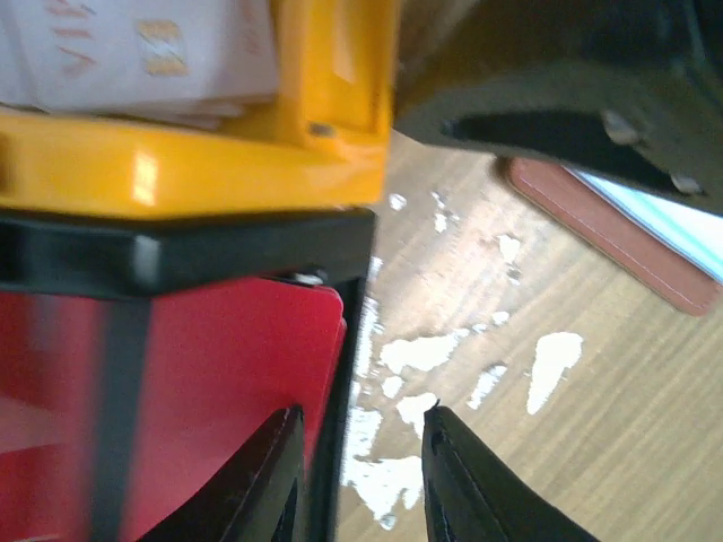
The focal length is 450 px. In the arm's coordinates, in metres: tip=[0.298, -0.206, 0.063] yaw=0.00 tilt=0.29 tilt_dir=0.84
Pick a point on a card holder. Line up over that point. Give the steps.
Card holder: at (548, 185)
Where the gripper would land: (348, 391)
Gap right in the image ≈ 0.071 m
Gap up in the image ≈ 0.049 m
Image right, in the arm's axes = (cos(yaw), sin(yaw)) = (cos(0.00), sin(0.00)) = (1.000, 0.000)
Image up, in the arm's axes = (-sin(yaw), cos(yaw)) = (0.000, 1.000)
Move = gap right × image right + gap up × image up = 0.071 × (1.000, 0.000) + 0.049 × (0.000, 1.000) = (0.071, 0.049) m
Goal = tip + move = (0.298, -0.206) + (0.071, 0.049) = (0.369, -0.157) m
Length of the move = √(0.071² + 0.049²) = 0.086 m
Lined up before moving (within 0.02 m)? 0.086 ≥ 0.02, so no
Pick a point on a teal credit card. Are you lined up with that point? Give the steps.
Teal credit card: at (691, 232)
Where the gripper would land: (348, 391)
Gap right in the image ≈ 0.124 m
Gap up in the image ≈ 0.033 m
Image right, in the arm's axes = (cos(yaw), sin(yaw)) = (cos(0.00), sin(0.00)) = (1.000, 0.000)
Image up, in the arm's axes = (-sin(yaw), cos(yaw)) = (0.000, 1.000)
Move = gap right × image right + gap up × image up = 0.124 × (1.000, 0.000) + 0.033 × (0.000, 1.000) = (0.124, 0.033) m
Goal = tip + move = (0.298, -0.206) + (0.124, 0.033) = (0.422, -0.173) m
Length of the move = √(0.124² + 0.033²) = 0.128 m
Lined up (within 0.02 m)? 0.128 ≥ 0.02, so no
